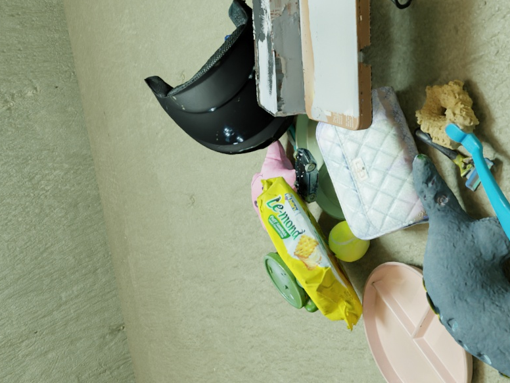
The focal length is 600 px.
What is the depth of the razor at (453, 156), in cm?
77.1
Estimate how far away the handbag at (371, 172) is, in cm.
84.0
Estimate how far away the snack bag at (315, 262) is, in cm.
97.4
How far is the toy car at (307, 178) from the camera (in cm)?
101.6
